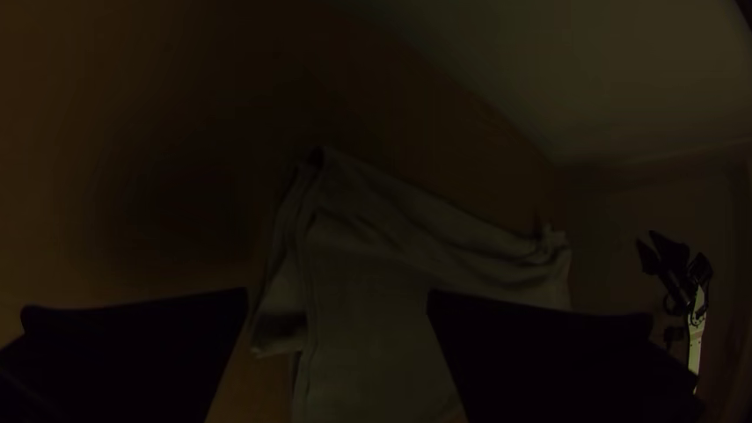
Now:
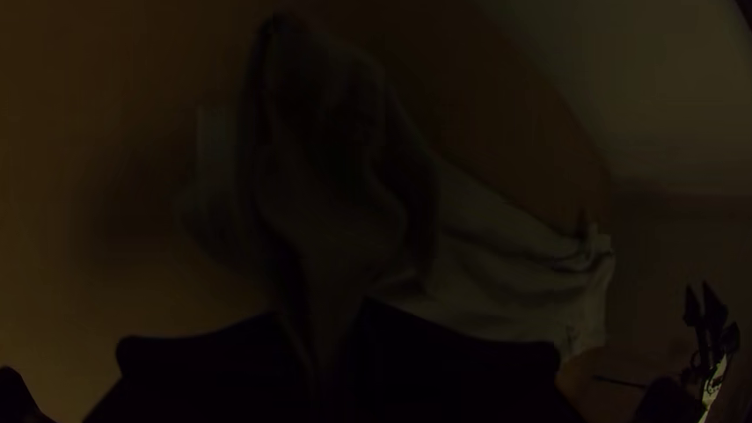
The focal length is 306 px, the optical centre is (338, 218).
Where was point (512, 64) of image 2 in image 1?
[419, 83]
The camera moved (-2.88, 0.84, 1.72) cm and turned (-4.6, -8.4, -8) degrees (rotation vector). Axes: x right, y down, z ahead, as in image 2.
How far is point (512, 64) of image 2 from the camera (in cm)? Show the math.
Match in image 1: (419, 83)
Lens distortion: too large to triangulate
Estimated depth ≈ 23.1 cm
